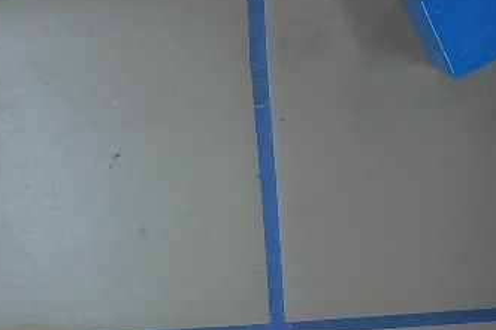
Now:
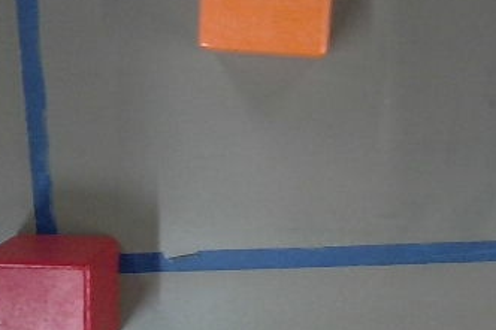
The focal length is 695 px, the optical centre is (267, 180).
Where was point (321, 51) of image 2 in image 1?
out of view
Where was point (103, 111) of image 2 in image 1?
out of view
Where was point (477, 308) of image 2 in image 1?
[181, 15]
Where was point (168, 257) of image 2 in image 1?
out of view
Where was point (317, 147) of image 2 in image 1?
out of view
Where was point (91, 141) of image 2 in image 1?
out of view
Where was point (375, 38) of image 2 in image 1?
out of view
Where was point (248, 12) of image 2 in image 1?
out of view
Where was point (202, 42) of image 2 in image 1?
out of view
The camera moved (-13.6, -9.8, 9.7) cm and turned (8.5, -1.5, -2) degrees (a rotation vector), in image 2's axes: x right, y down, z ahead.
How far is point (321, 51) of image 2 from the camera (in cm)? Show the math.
In image 1: out of view, so can't triangulate
Depth by eye ≈ 26.3 cm
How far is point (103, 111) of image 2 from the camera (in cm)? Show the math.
In image 1: out of view, so can't triangulate
Depth by eye ≈ 31.8 cm
